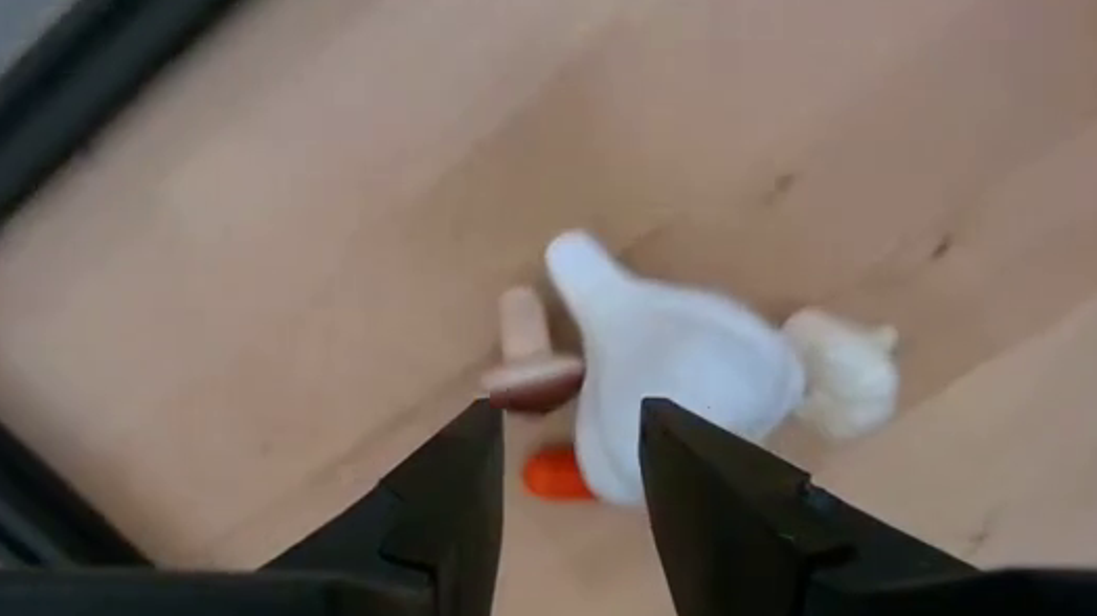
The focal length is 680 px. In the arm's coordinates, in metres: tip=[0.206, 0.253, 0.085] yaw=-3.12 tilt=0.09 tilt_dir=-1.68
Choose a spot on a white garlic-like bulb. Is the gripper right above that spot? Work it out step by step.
White garlic-like bulb: at (846, 374)
Spot straight below the gripper: (544, 309)
Error right in the image ≈ 0.075 m
Error up in the image ≈ -0.010 m
Image right, in the arm's axes = (cos(yaw), sin(yaw)) = (cos(-3.12), sin(-3.12)) = (-1.000, -0.022)
Image up, in the arm's axes = (-sin(yaw), cos(yaw)) = (0.022, -1.000)
Move = error right × image right + error up × image up = 0.075 × (-1.000, -0.022) + (-0.010) × (0.022, -1.000) = (-0.075, 0.008) m
Target = tip + move = (0.206, 0.253) + (-0.075, 0.008) = (0.131, 0.261) m
Length of the move = √((-0.075)² + 0.008²) = 0.075 m
Lined up (within 0.02 m)? 0.075 ≥ 0.02, so no
